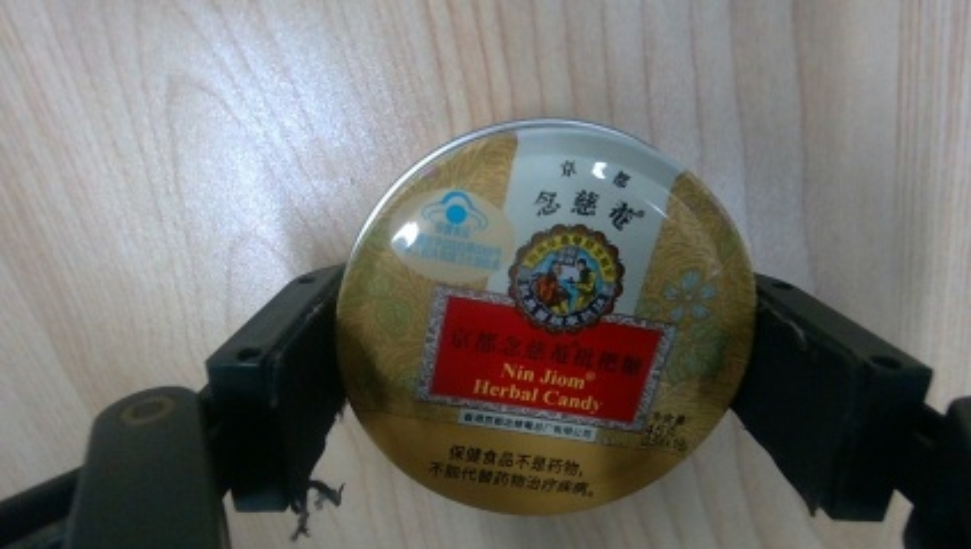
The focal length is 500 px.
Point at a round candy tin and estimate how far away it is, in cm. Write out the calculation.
Location: (546, 314)
Opposite edges: (455, 500), (635, 139)
Span in the image = √((635 − 455)² + (500 − 139)²) = 403 px
Real span ≈ 6.1 cm
Depth = focal length × real span ÷ span in the image = 500 × 6.1 ÷ 403 = 7.6 cm
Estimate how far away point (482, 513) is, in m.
0.12
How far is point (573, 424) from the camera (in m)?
0.08
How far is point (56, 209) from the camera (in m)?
0.10
